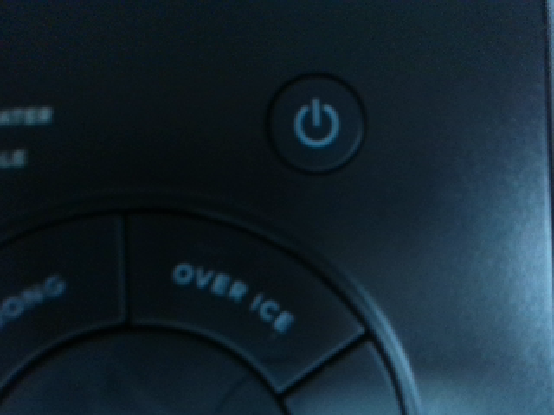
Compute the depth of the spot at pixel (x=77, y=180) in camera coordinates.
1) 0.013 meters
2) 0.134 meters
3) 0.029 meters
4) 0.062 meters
4)
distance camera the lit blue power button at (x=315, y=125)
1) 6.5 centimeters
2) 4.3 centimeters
1)
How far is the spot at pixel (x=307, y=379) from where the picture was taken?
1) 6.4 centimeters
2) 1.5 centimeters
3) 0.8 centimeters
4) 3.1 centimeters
1)
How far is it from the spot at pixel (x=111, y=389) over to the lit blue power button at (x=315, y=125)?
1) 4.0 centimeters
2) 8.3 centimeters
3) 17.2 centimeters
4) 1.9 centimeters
1)
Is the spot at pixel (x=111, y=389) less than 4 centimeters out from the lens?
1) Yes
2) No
2)
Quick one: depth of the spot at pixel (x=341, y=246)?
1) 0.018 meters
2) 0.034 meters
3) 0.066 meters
3)
